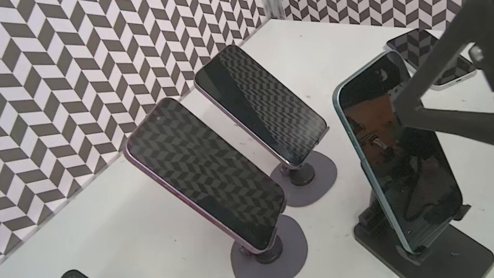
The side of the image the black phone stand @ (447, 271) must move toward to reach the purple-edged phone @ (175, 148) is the left.
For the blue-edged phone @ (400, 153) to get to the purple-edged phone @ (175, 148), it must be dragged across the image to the left.
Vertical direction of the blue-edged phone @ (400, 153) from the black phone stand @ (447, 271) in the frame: up
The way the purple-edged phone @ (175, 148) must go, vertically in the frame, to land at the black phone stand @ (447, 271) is down.
